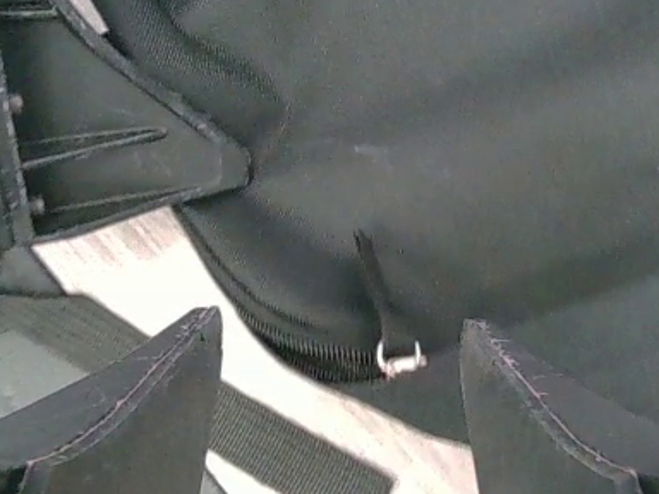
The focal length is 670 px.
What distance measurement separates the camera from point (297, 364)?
0.786ft

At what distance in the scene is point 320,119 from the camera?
235mm

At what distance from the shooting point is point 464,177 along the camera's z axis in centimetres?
22.1

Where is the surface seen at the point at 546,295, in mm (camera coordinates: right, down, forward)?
(71, 16, 219)

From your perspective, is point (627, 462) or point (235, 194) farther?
point (235, 194)

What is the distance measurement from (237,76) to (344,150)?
0.05 m

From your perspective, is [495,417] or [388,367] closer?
[495,417]

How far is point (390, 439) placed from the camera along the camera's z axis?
0.781 feet

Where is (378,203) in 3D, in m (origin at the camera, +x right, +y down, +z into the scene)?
(0.017, -0.015, 0.230)

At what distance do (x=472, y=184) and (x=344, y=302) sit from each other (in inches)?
2.33

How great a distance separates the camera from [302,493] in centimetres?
24.3

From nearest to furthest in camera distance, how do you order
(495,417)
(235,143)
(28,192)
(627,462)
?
(627,462), (495,417), (28,192), (235,143)

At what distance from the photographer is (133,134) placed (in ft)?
0.68

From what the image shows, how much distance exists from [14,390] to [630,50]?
257 mm

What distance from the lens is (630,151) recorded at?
0.21 meters

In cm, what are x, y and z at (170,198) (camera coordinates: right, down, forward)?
(-5.2, -1.6, 22.2)

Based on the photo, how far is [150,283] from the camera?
0.858 feet

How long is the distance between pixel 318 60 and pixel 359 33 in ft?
0.06

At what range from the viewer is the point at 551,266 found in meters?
0.22

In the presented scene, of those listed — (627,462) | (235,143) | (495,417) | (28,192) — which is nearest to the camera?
(627,462)

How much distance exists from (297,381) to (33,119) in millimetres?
124

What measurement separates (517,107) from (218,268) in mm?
117
